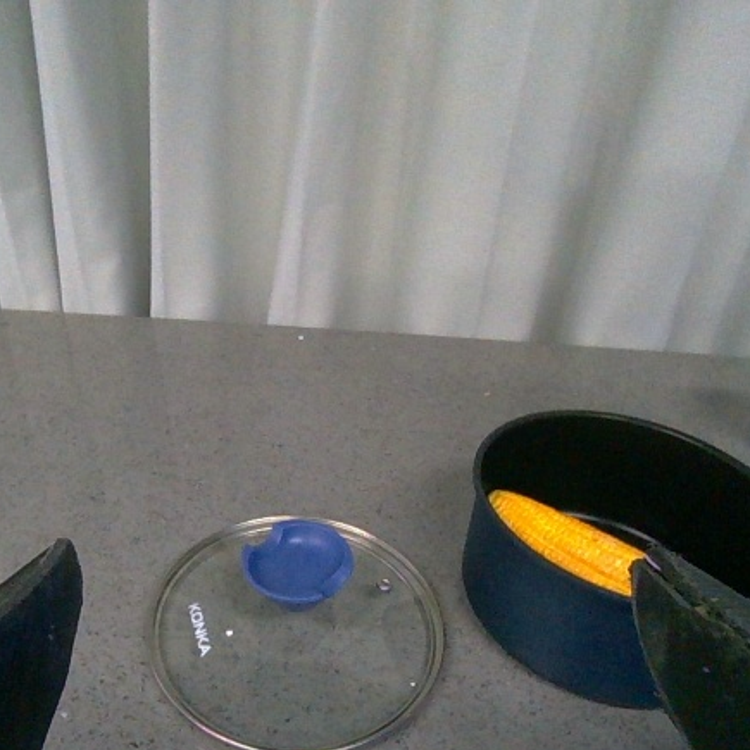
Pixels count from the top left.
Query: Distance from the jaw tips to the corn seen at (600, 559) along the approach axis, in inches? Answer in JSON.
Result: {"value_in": 8.1}
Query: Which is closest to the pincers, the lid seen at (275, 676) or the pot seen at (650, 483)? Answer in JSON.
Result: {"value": "lid"}
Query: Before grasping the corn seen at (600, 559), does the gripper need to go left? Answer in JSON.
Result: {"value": false}
